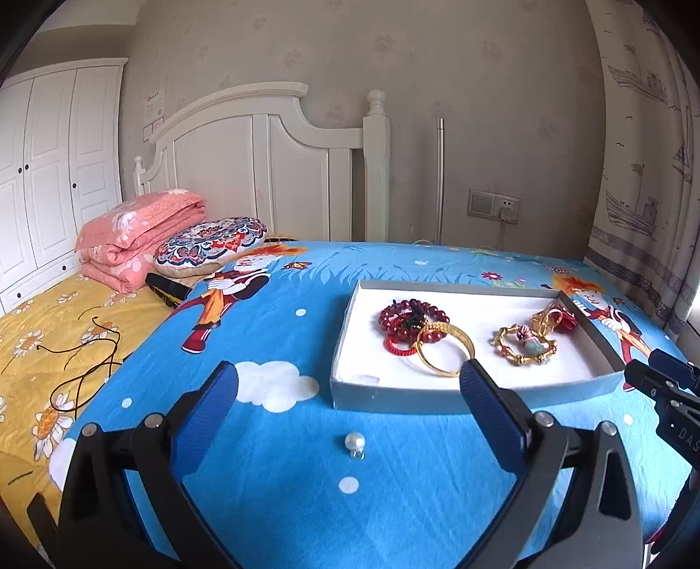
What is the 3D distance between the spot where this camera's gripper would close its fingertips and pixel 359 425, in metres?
0.086

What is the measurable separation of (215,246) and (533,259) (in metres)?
0.774

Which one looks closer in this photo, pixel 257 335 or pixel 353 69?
pixel 257 335

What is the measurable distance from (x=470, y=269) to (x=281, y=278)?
1.041ft

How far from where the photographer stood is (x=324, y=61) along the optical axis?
71.8 cm

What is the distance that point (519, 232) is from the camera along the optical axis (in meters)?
0.759

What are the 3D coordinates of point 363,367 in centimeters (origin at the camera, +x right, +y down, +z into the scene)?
(1.3, 7.1, 23.6)

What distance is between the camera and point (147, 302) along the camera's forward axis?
2.271 feet

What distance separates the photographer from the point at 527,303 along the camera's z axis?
30.8 centimetres

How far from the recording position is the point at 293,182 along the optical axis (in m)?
0.912

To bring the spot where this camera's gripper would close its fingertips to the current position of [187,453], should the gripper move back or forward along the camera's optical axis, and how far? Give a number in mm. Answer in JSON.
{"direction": "back", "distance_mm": 69}

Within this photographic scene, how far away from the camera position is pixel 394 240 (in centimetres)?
92.7

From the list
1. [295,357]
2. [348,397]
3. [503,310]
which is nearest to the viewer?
[348,397]

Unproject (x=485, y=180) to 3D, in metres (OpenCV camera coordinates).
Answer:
(0.437, -0.343, 0.736)

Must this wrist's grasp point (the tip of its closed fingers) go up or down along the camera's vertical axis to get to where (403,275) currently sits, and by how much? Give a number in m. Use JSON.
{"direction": "up", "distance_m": 0.055}

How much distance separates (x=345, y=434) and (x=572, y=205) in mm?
966

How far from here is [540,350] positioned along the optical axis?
0.721ft

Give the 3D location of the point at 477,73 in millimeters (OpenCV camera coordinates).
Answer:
(411, -688, 584)

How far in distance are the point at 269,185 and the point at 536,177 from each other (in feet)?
3.128

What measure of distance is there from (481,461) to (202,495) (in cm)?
19.3

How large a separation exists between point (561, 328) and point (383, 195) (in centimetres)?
66.5

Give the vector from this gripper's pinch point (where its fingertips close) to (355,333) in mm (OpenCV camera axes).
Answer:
(6, 11, 139)

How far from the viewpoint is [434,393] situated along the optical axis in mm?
172

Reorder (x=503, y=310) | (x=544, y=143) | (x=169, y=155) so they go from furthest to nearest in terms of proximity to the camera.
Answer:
(x=169, y=155)
(x=544, y=143)
(x=503, y=310)

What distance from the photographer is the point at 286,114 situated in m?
0.808

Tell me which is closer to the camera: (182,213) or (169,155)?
(182,213)
